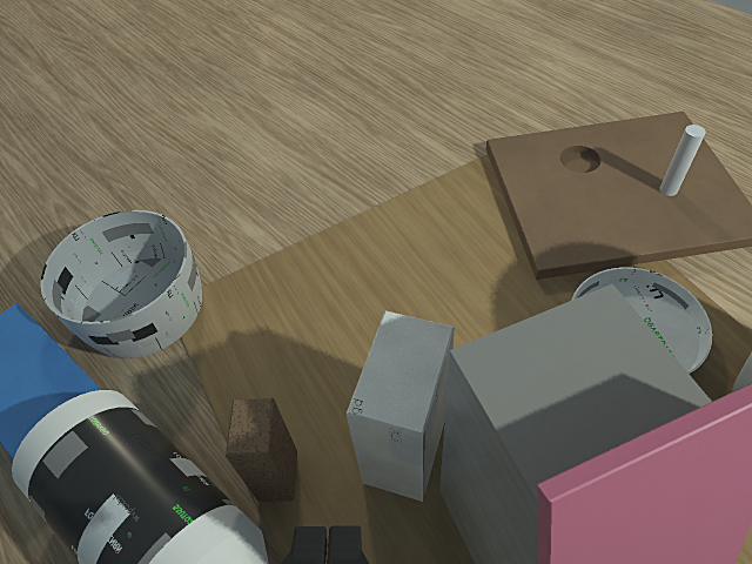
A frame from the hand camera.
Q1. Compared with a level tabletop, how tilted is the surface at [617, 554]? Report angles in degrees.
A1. 74°

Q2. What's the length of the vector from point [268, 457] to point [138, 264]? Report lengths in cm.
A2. 21 cm

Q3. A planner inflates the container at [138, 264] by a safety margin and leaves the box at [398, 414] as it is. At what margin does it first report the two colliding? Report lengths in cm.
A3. 13 cm

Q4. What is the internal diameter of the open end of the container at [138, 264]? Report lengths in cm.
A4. 8 cm

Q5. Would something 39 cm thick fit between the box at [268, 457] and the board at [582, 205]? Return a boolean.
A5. False

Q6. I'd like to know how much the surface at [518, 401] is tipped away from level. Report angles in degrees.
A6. 0°

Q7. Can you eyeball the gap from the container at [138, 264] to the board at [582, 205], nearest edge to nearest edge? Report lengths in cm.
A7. 21 cm

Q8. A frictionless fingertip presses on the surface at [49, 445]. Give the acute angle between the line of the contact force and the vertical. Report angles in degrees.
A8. 13°

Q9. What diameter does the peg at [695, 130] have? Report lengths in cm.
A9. 1 cm

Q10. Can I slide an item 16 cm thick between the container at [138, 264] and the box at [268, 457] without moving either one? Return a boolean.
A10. False

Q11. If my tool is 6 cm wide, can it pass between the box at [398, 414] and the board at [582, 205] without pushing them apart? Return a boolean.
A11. True

